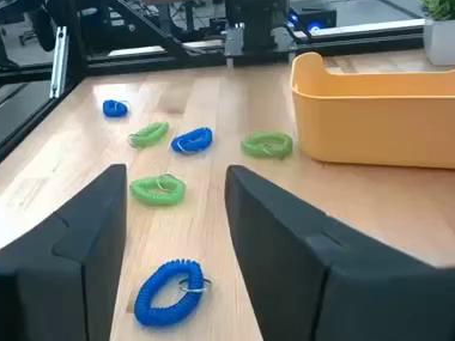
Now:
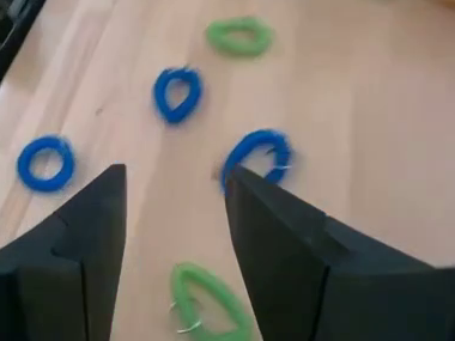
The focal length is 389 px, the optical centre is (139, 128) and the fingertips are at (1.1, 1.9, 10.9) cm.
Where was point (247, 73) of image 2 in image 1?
[164, 218]
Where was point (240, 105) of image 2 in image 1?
[157, 243]
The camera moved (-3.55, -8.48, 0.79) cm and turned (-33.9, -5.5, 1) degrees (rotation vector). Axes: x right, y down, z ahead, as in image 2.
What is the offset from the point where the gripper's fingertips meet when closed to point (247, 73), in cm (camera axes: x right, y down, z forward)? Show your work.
Match in image 1: (164, 218)
Lens distortion: small
Corrected for the turn = (164, 218) rotated by (33.9, 5.5, -1) degrees = (204, -22)
Shift in y = -22 − 73 = -95 px
Pixels from centre = -22 − 128 = -150 px
Depth = (focal length × move down − pixels from centre × move ahead) ÷ shift = (389 × (-8.48) − (-150) × 0.79) ÷ (-95) = (-3298.72 − (-118.5)) ÷ (-95) = -3180.22 ÷ (-95) = 33.5 cm
Right of the camera = (x − centre x) × depth ÷ focal length = (247 − 139) × 33.5 ÷ 389 = 9.3 cm
Down from the camera = (y − centre y) × depth ÷ focal length = (73 − 128) × 33.5 ÷ 389 = -4.7 cm
Offset = (right, down, depth) − fingertips = (9.3, -4.7, 33.5) − (1.1, 1.9, 10.9) = (8.2, -6.6, 22.6) cm
Is that point where the fingertips would close? no
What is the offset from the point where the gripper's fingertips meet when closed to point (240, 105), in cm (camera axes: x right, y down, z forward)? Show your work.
Match in image 1: (157, 243)
Lens distortion: small
Corrected for the turn = (157, 243) rotated by (33.9, 5.5, -1) degrees = (196, 5)
Shift in y = 5 − 105 = -100 px
Pixels from centre = 5 − 128 = -123 px
Depth = (focal length × move down − pixels from centre × move ahead) ÷ shift = (389 × (-8.48) − (-123) × 0.79) ÷ (-100) = (-3298.72 − (-97.17)) ÷ (-100) = -3201.55 ÷ (-100) = 32.0 cm
Right of the camera = (x − centre x) × depth ÷ focal length = (240 − 139) × 32.0 ÷ 389 = 8.3 cm
Down from the camera = (y − centre y) × depth ÷ focal length = (105 − 128) × 32.0 ÷ 389 = -1.9 cm
Offset = (right, down, depth) − fingertips = (8.3, -1.9, 32.0) − (1.1, 1.9, 10.9) = (7.2, -3.8, 21.1) cm
Is that point where the fingertips would close? no
